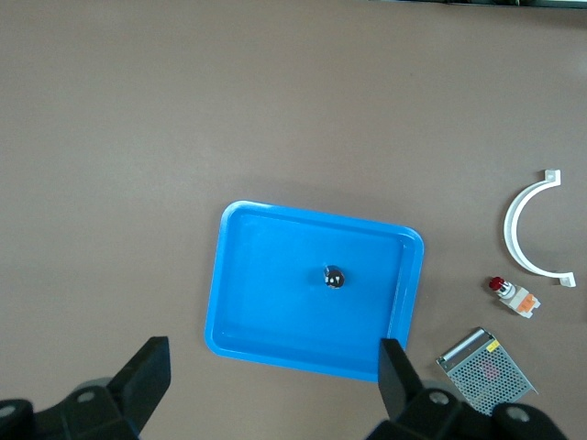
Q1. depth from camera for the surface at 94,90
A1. 59 centimetres.

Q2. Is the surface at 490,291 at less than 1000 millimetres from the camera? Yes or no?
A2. Yes.

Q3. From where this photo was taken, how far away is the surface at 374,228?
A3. 57 centimetres.

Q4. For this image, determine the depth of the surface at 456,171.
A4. 60 centimetres.

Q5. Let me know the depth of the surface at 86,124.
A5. 60 centimetres.

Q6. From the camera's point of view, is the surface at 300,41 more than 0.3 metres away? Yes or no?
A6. Yes.

